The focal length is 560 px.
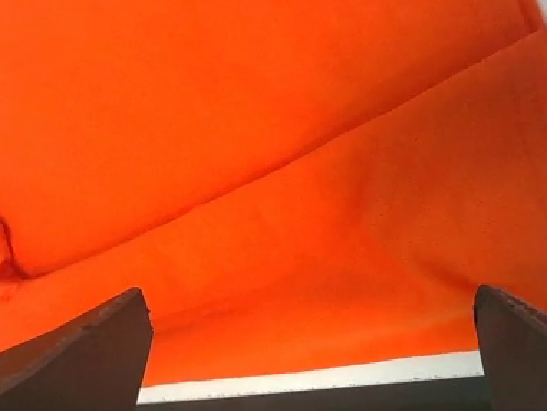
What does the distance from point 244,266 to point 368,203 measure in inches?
3.04

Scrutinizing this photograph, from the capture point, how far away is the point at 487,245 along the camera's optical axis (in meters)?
0.198

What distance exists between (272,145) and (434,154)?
7.3cm

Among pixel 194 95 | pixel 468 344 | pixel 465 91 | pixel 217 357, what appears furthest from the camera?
pixel 217 357

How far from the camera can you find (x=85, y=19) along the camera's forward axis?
275 mm

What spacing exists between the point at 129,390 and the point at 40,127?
23.0 cm

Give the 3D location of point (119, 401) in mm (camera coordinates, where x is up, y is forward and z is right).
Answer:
(-44, 126, -34)

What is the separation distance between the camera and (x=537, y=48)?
0.556 feet

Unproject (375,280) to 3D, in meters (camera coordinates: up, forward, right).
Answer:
(-0.032, 0.232, 0.043)

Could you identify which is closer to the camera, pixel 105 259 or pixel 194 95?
pixel 194 95

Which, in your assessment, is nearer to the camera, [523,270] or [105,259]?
[523,270]

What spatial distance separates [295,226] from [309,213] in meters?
0.011

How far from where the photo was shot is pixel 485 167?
0.624ft

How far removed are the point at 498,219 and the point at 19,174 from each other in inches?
11.16

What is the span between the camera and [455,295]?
21.2 centimetres

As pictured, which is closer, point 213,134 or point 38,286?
point 213,134

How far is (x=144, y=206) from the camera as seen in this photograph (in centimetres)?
30.0

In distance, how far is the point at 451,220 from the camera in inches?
8.02

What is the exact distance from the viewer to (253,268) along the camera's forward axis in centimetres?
26.8

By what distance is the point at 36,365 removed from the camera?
3.68 inches

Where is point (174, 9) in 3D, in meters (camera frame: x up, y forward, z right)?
(0.083, 0.245, -0.041)

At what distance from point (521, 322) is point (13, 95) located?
304mm

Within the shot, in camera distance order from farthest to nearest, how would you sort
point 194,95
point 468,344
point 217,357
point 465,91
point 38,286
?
point 38,286, point 217,357, point 194,95, point 468,344, point 465,91
